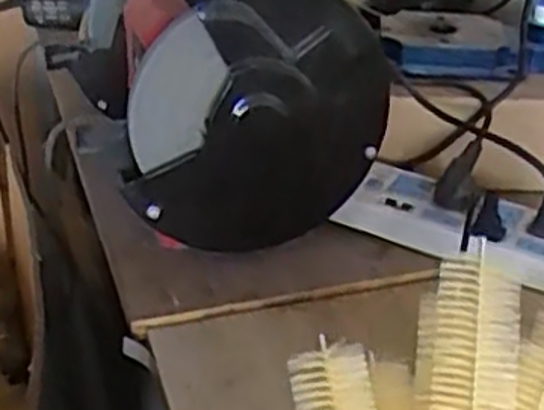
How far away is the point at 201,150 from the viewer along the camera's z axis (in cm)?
72.1

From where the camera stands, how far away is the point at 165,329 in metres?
0.693

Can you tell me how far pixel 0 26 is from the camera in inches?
56.75

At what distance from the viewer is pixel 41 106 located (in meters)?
1.470

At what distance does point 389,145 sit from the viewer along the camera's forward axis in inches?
34.81

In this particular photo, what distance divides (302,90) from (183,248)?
0.169 metres

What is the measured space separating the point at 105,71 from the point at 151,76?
218 millimetres

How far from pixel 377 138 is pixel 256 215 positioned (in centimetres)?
11.9

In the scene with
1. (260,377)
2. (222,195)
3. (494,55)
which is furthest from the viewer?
(494,55)

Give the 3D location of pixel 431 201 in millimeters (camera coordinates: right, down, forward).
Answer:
(138, -3, 795)

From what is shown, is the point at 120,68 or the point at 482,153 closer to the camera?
the point at 482,153

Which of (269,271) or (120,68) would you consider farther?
(120,68)

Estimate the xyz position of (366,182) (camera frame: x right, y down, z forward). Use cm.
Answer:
(8.4, -2.0, 81.5)

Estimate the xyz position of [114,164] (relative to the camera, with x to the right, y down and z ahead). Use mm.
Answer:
(-126, -33, 733)

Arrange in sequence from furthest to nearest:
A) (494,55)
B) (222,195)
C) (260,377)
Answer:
(494,55)
(222,195)
(260,377)

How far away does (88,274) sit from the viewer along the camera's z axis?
169.3cm

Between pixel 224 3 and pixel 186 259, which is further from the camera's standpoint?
pixel 186 259

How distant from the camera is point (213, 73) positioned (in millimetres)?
706

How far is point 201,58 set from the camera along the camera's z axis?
0.702m

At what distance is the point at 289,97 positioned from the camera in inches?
28.25

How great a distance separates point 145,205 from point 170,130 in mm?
61

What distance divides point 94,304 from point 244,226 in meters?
0.955

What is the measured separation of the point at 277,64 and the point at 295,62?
0.014 m
